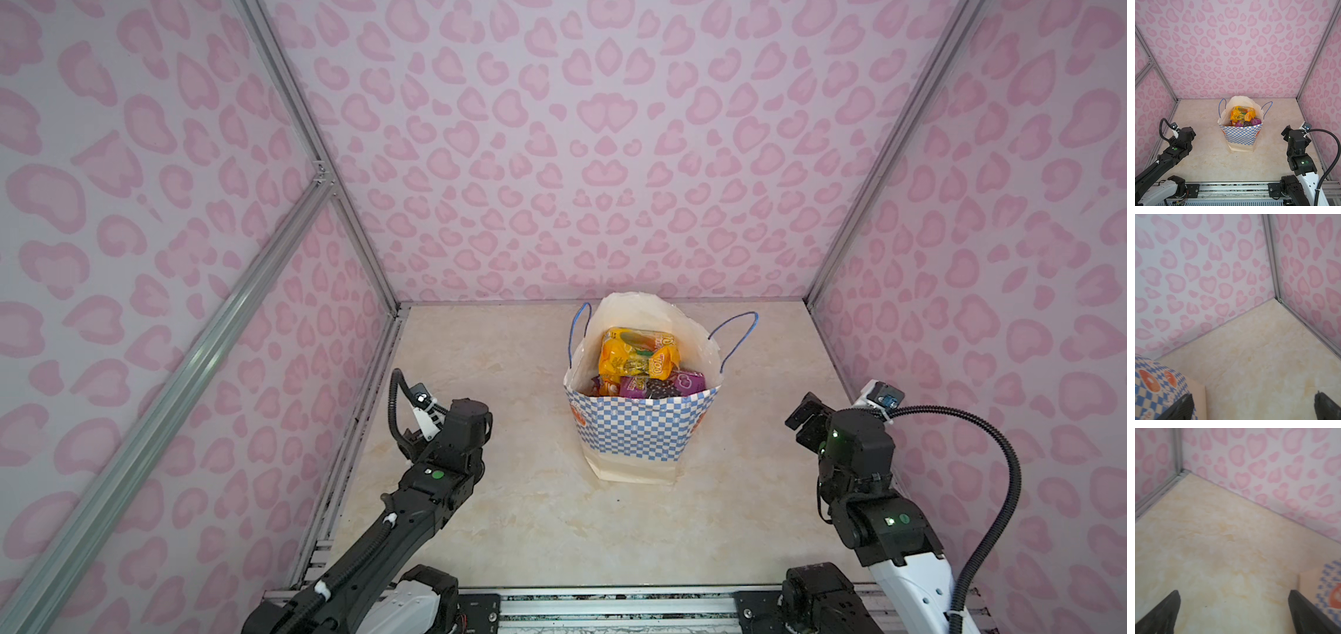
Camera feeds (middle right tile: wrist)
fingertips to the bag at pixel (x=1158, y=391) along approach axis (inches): 3.7
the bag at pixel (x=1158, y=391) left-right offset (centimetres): left by 16.6
